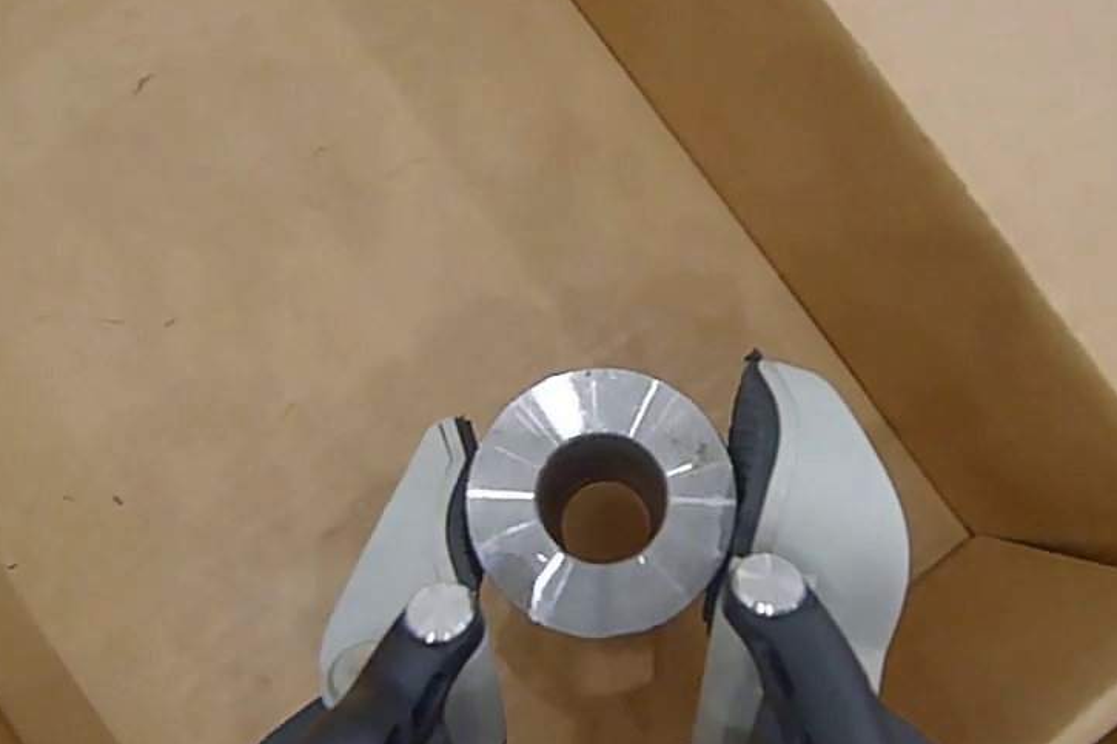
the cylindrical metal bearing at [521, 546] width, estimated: 4 cm.
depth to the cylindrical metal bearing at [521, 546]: 11 cm.
